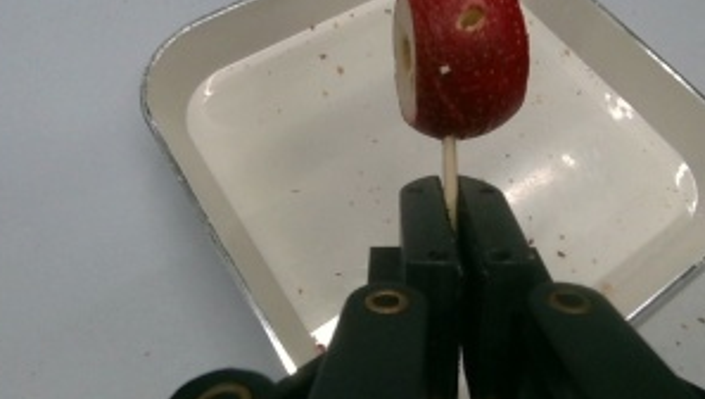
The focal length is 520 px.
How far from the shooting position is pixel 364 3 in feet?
0.643

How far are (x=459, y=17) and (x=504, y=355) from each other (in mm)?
52

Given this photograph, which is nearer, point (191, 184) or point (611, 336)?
point (611, 336)

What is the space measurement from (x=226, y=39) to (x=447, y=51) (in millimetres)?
118

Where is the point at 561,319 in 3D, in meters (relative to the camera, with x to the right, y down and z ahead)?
(0.027, 0.015, 0.064)

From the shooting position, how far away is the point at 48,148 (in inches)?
6.81

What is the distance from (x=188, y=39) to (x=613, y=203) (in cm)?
14.7

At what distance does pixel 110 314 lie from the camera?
14.9cm

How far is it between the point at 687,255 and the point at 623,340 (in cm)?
10.2

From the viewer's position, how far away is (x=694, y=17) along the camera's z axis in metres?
0.198

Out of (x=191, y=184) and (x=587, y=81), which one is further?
(x=587, y=81)

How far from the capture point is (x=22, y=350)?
5.72 inches

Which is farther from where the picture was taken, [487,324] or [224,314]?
[224,314]

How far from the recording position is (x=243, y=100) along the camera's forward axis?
17.7 centimetres

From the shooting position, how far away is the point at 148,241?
0.519 feet

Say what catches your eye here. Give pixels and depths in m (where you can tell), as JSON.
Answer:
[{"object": "lowest slice", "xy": [464, 53], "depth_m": 0.080}, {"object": "thin wooden skewer", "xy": [449, 160]}, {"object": "white rectangular tray", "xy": [174, 129], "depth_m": 0.166}]

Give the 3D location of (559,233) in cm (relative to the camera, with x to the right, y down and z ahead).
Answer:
(6.3, 1.1, 15.4)

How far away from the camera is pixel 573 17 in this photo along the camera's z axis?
182 millimetres
